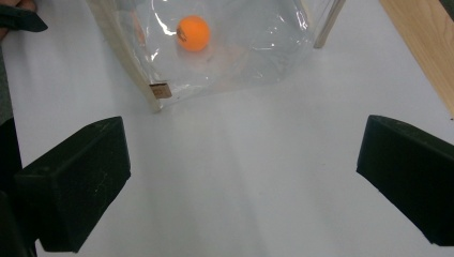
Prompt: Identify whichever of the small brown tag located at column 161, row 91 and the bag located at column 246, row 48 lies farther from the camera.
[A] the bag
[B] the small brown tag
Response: A

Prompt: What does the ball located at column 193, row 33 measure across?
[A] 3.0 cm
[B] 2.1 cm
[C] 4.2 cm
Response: C

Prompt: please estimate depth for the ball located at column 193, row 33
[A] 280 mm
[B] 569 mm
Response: A

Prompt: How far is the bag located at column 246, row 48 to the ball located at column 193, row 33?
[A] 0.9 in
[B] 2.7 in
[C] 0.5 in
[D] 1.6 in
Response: B

